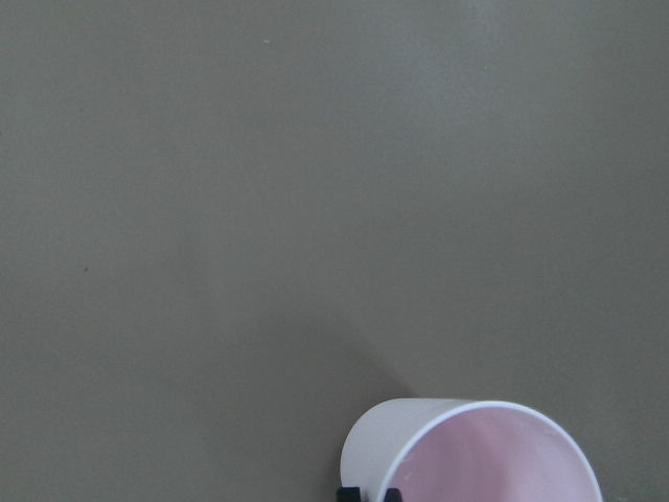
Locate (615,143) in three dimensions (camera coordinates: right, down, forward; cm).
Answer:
(15.2, -6.0, 26.4)

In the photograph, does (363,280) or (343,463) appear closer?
(343,463)

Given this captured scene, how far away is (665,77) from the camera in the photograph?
274 mm

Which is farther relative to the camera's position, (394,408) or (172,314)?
(172,314)

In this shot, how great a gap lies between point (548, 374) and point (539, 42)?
181mm

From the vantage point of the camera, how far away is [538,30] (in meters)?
0.273

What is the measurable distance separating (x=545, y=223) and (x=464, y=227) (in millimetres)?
43

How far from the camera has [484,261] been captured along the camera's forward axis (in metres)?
0.246

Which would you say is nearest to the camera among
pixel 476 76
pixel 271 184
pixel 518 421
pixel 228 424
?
pixel 518 421

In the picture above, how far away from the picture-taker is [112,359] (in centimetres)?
22.4

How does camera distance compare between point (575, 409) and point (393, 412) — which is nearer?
point (393, 412)

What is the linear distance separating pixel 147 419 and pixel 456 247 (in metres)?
0.168

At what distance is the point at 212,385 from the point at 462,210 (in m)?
0.150

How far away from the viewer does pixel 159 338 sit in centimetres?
22.7

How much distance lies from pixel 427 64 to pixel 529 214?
98 mm

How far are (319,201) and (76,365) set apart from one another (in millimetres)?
137

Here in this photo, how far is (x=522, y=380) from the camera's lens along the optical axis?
9.32 inches

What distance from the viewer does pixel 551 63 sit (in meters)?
0.270

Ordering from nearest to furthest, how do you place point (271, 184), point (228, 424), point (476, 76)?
point (228, 424) < point (271, 184) < point (476, 76)

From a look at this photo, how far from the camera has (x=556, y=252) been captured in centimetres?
25.0

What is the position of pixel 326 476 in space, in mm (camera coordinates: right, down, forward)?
(-4, 101, 222)

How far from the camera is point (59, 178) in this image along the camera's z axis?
0.238m

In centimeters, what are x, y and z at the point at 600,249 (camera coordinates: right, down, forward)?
(13.8, -0.2, 25.2)
